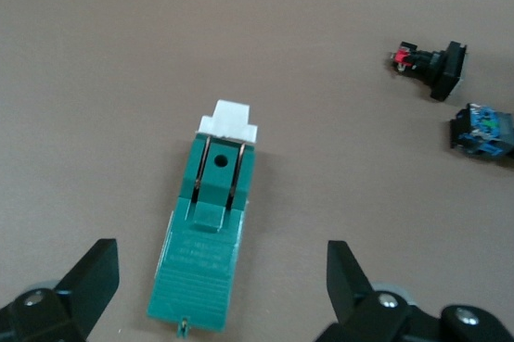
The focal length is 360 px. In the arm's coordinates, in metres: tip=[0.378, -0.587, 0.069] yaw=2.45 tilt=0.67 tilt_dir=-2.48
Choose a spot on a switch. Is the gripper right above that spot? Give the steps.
Switch: pixel (210, 234)
Spot straight below the gripper: (214, 278)
Offset right in the image ≈ -0.004 m
Offset up in the image ≈ 0.025 m
Image right, in the arm's axes = (cos(yaw), sin(yaw)) = (cos(2.45), sin(2.45)) = (-0.770, 0.638)
Image up, in the arm's axes = (-sin(yaw), cos(yaw)) = (-0.638, -0.770)
Move = offset right * image right + offset up * image up = -0.004 * (-0.770, 0.638) + 0.025 * (-0.638, -0.770) = (-0.013, -0.022) m
New position = tip + move = (0.378, -0.587) + (-0.013, -0.022) = (0.365, -0.609) m
Length of the move = sqrt((-0.013)^2 + (-0.022)^2) = 0.026 m
Lined up (within 0.02 m)? 0.026 >= 0.02, so no
